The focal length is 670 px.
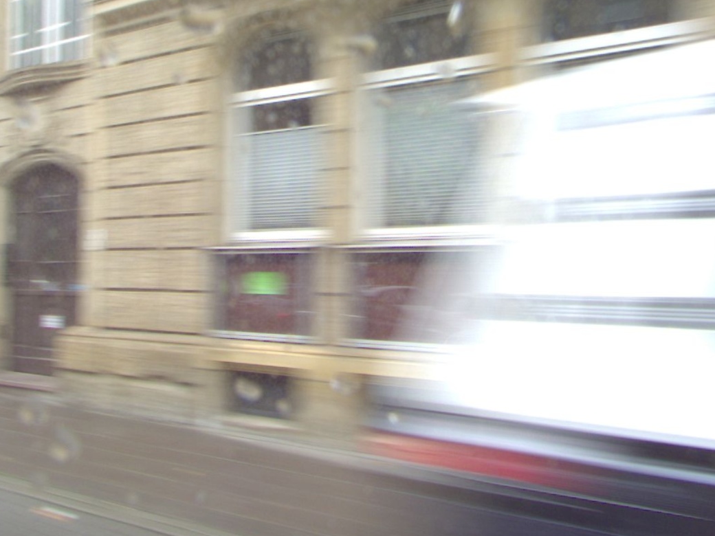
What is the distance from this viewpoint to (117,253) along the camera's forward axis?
269 inches

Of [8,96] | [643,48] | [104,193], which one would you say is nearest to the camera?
[643,48]

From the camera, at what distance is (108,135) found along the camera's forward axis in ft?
22.6

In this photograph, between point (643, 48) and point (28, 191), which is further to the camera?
point (28, 191)

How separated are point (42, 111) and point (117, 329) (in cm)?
278

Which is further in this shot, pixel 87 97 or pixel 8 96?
pixel 8 96

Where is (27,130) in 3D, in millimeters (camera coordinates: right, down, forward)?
(-3942, -1579, 7694)

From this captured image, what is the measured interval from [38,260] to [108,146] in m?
1.96

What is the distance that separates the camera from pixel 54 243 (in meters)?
9.74

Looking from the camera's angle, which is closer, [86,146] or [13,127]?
[86,146]

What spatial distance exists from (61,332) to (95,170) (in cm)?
204

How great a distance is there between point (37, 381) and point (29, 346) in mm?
918

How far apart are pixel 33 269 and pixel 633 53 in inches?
321

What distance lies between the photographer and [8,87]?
25.4 ft

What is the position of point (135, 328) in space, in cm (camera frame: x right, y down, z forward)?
(-228, 59, 670)

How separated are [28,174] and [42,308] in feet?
5.33

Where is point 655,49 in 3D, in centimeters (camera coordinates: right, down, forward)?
(45, -32, 107)

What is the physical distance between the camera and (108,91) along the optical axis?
6930 mm

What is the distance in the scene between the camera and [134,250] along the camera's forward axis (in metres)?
6.72

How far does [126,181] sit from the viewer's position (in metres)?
6.79

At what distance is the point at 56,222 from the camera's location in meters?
7.84

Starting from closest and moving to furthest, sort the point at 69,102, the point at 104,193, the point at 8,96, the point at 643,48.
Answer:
the point at 643,48
the point at 104,193
the point at 69,102
the point at 8,96

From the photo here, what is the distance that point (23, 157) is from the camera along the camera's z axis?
7.83 m
